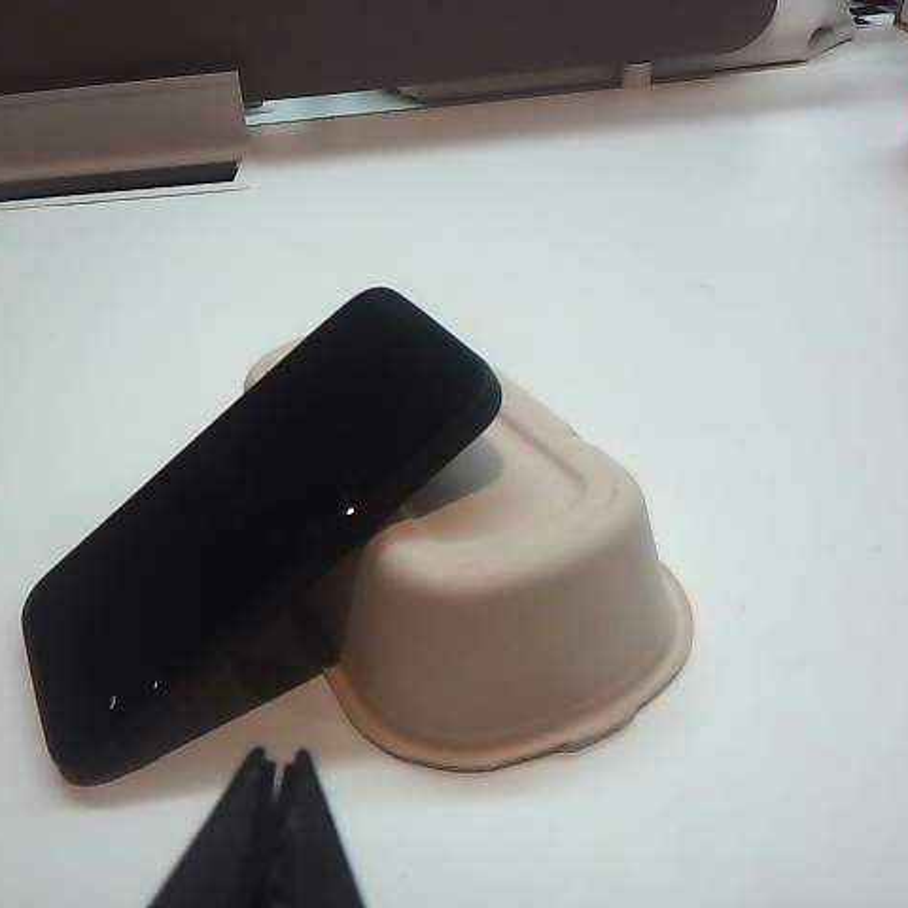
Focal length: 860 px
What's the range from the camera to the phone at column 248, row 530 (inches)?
It's roughly 9.8 inches from the lens.
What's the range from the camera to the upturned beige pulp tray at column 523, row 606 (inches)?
It's roughly 8.8 inches from the lens.
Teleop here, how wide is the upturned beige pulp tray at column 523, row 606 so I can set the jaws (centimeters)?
Just about 8.8 centimeters.
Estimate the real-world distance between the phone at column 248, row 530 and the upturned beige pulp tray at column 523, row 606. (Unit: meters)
Straight line: 0.080 meters.
